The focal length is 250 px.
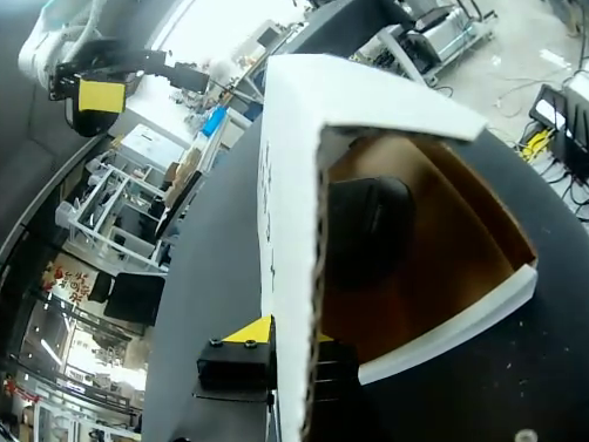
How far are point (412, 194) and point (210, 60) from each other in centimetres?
481.5

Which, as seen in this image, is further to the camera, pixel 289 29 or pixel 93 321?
pixel 289 29

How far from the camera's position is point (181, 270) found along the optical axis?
1.767ft

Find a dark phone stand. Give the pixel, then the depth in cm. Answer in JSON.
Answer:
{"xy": [366, 224], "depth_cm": 15.9}

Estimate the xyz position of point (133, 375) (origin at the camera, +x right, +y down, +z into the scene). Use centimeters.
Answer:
(-221.3, 215.4, 238.2)

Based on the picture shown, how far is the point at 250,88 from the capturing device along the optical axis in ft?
12.687

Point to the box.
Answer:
[296, 176]

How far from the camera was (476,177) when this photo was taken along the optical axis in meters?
0.124

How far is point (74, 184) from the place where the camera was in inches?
124.62

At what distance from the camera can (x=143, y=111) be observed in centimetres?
366.3

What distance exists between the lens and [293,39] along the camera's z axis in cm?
116.0

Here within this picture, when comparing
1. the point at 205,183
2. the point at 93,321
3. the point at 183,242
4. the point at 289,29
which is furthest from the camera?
the point at 289,29

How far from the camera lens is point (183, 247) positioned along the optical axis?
623 millimetres

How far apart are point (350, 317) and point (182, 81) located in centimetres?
25.5

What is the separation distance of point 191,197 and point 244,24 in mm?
3789

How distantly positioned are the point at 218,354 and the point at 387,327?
4.12 inches

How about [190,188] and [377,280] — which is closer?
[377,280]

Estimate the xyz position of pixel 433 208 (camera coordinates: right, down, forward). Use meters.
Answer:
(0.093, -0.009, 0.146)

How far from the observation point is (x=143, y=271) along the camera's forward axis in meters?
2.771
